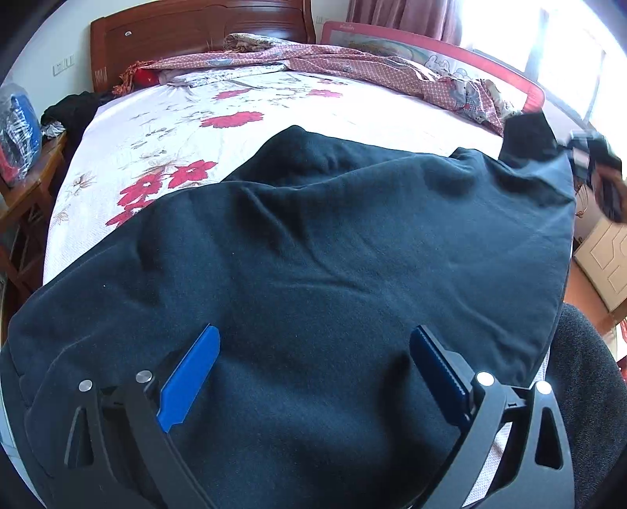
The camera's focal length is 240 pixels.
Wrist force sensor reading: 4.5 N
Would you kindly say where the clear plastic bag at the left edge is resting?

On the wooden furniture beside the bed.

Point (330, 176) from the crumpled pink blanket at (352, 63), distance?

Point (330, 176) and the crumpled pink blanket at (352, 63) are 92.9 centimeters apart.

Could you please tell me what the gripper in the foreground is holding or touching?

The gripper appears to be holding or touching a large piece of dark fabric.

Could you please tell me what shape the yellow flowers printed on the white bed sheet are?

The large flowers are red, not yellow.

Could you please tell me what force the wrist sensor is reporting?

The wrist force sensor is reporting 4.5 N.

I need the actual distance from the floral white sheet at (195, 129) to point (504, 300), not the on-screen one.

The direct distance between the floral white sheet at (195, 129) and point (504, 300) works out to 41.2 centimeters.

